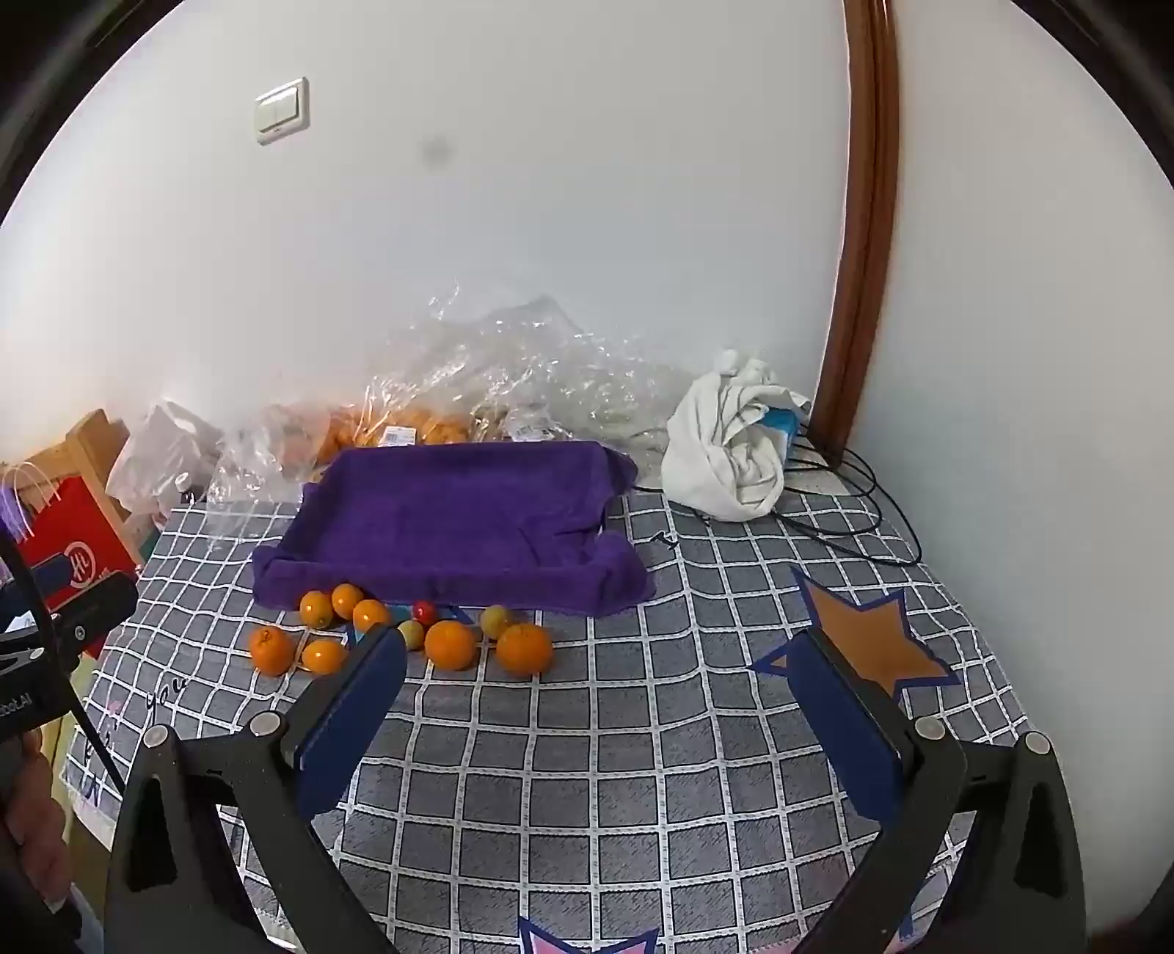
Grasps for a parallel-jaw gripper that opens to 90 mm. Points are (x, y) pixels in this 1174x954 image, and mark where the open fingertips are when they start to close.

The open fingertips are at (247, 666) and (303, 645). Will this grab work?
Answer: Yes

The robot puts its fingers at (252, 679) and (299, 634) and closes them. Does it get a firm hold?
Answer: Yes

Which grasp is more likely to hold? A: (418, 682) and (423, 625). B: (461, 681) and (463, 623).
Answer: B

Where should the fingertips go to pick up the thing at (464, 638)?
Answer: [[419, 652], [486, 647]]

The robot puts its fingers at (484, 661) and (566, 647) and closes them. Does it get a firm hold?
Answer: Yes

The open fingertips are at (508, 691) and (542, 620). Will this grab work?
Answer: Yes

